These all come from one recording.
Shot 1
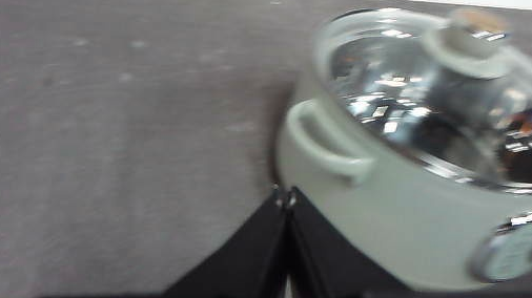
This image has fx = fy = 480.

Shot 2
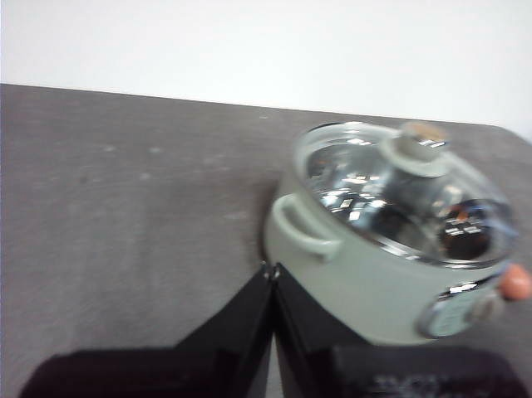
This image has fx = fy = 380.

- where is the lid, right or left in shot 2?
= right
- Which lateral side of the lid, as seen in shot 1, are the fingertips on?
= left
